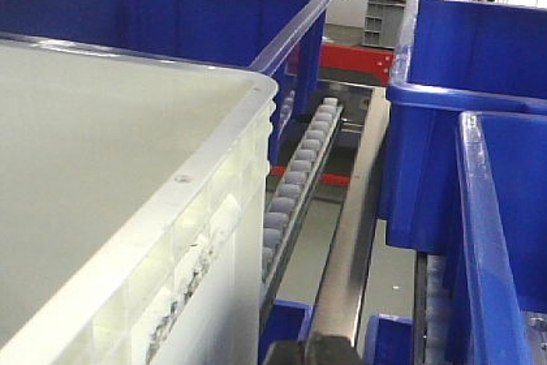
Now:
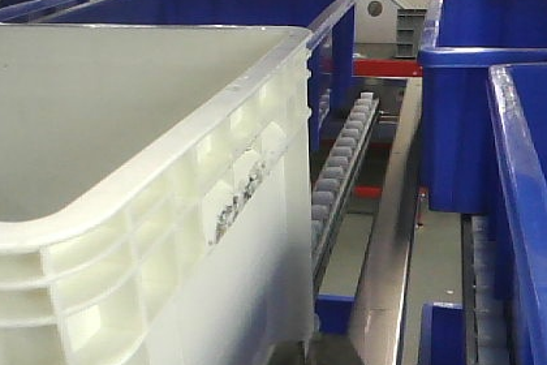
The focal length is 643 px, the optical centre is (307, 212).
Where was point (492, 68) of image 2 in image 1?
[463, 115]
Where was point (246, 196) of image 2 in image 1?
[188, 295]
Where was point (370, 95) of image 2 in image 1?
[334, 101]
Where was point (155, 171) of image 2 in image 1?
[71, 337]
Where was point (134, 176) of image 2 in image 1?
[43, 350]
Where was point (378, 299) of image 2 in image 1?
hidden
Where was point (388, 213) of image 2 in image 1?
[343, 246]
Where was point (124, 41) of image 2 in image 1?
[68, 66]
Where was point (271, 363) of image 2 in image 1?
on the gripper
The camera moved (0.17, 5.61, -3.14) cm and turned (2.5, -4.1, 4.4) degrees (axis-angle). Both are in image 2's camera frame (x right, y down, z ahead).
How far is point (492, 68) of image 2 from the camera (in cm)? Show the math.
Same point in image 1: (463, 115)
Lens distortion: small
Corrected for the turn = (463, 115) rotated by (-2.5, 4.1, -4.4) degrees = (505, 128)
Disparity in y = 128 - 68 = 60 px
Pixels from centre = 128 - 212 = -84 px
Depth = (focal length · move down - pixels from centre · move ahead) / disparity = (643 · 5.61 - (-84) · (-3.14)) / 60 = (3607.23 - 263.76) / 60 = 3343.47 / 60 = 55.7 cm
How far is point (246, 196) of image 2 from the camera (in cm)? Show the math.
Same point in image 1: (188, 295)
Lens distortion: small
Corrected for the turn = (188, 295) rotated by (-2.5, 4.1, -4.4) degrees = (242, 330)
Disparity in y = 330 - 196 = 134 px
Pixels from centre = 330 - 212 = 118 px
Depth = (focal length · move down - pixels from centre · move ahead) / disparity = (643 · 5.61 - 118 · (-3.14)) / 134 = (3607.23 - (-370.52)) / 134 = 3977.75 / 134 = 29.7 cm
